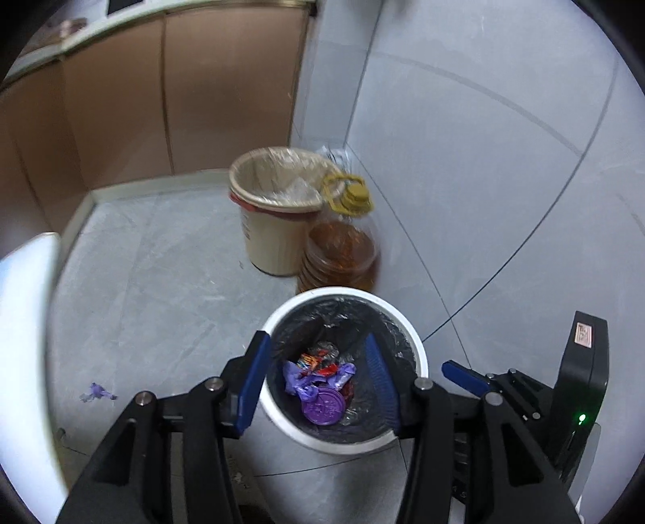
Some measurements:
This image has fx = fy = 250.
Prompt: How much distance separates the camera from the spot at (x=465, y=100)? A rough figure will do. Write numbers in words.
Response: Twenty-five centimetres.

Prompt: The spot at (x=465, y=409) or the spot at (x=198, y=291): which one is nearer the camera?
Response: The spot at (x=465, y=409).

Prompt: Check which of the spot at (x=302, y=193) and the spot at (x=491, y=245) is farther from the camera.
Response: The spot at (x=302, y=193).

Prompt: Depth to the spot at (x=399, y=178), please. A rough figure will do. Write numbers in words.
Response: Forty-five centimetres.

